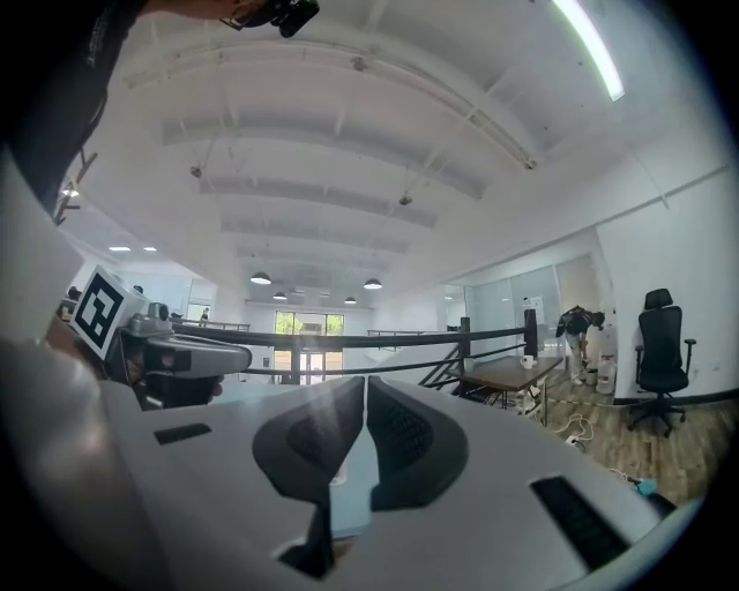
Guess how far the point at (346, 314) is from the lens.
About 266.1 inches.
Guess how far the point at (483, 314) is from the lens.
About 177.9 inches.
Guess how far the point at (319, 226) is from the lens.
About 170.1 inches.
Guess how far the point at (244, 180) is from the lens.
About 104.8 inches.
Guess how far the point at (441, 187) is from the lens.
About 113.4 inches.
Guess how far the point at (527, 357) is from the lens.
About 38.9 inches.
